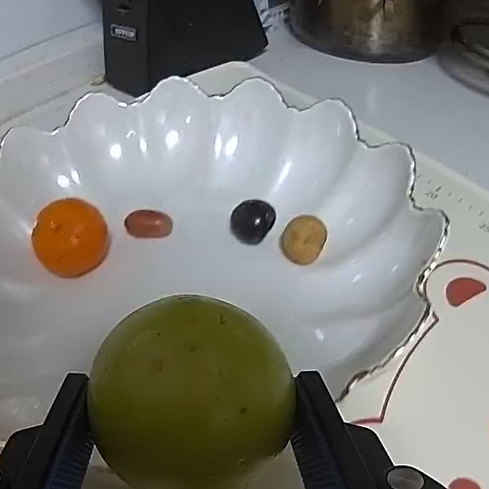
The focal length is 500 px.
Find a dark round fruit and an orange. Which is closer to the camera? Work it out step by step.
Dark round fruit: at (190, 388), depth ~ 9.3 cm
Orange: at (68, 237), depth ~ 28.9 cm
Compare the depths: 9.3 < 28.9
Answer: dark round fruit
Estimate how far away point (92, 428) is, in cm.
10.4
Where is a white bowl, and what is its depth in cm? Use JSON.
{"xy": [1, 325], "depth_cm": 27.4}
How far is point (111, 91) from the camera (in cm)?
51.6
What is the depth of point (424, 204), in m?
0.335
